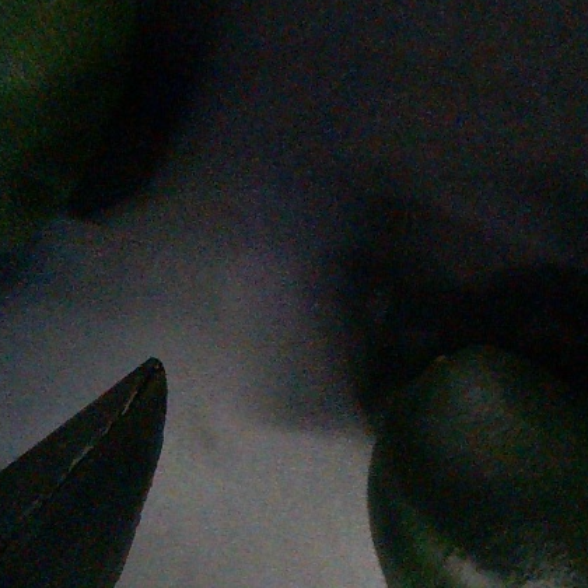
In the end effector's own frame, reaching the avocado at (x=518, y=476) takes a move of 0.8 inches right, 0.2 inches down and 0.6 inches back.
